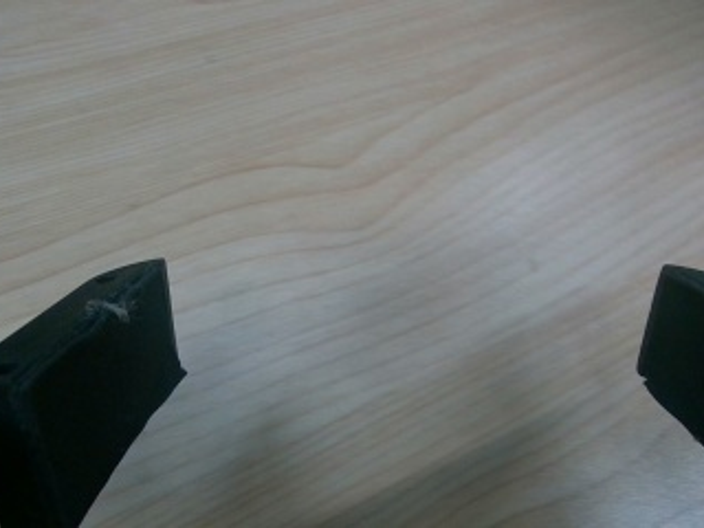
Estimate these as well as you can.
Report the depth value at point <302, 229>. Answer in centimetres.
Depth: 14.4 cm.
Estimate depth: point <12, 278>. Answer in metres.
Maybe 0.141 m.
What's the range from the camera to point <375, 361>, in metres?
0.124 m, roughly.
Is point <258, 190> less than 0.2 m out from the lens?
Yes
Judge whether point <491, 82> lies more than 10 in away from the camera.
No
